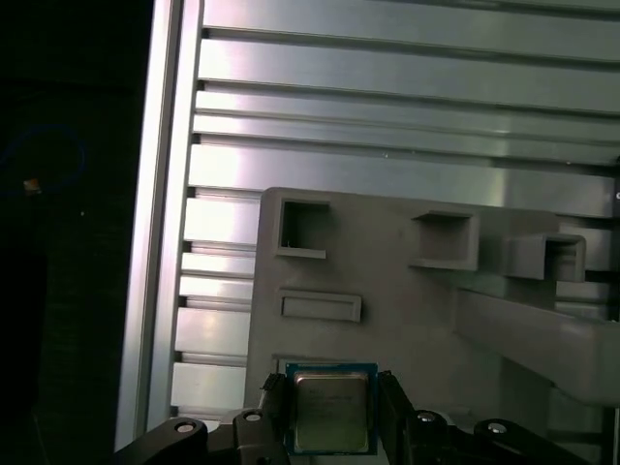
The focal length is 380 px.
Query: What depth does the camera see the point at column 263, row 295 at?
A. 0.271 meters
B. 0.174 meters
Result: A
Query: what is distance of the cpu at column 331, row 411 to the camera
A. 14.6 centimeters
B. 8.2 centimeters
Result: A
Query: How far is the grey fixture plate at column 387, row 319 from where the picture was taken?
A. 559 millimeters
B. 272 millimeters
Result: B
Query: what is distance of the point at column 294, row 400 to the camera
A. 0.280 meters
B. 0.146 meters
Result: B
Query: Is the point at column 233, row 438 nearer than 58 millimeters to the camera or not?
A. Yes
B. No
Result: B
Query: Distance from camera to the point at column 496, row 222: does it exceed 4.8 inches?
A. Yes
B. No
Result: A
